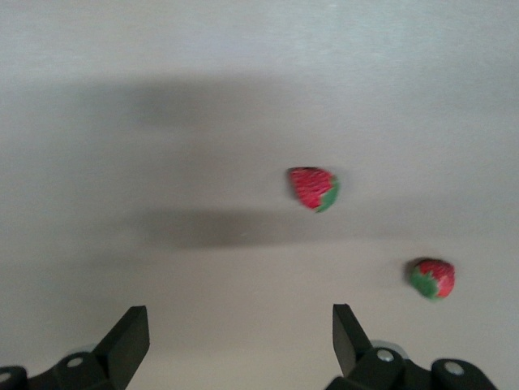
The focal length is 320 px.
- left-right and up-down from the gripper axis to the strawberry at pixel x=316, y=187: Right by 2.1 in, up by 2.3 in.
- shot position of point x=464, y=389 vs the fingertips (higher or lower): Lower.
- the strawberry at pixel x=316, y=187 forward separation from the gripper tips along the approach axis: 3.0 in.
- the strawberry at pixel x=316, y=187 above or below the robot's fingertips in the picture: Above.
